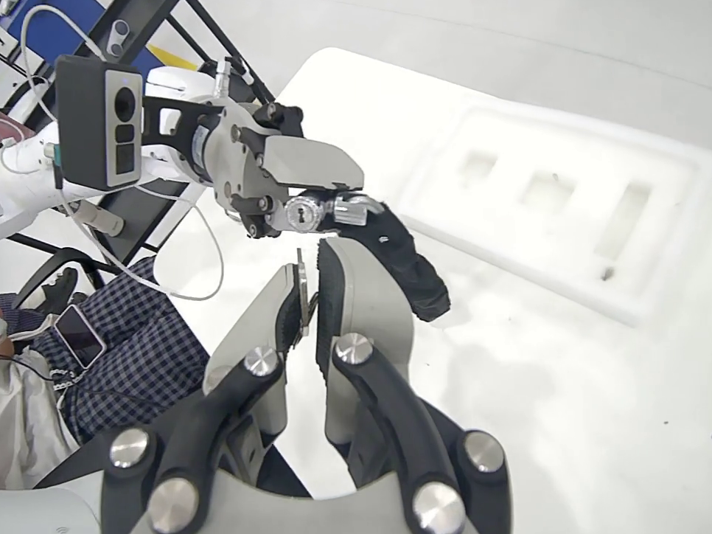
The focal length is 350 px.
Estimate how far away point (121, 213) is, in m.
1.25
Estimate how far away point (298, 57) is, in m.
1.65
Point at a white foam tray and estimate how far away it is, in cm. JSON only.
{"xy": [584, 206], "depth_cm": 39.5}
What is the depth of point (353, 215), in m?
0.19
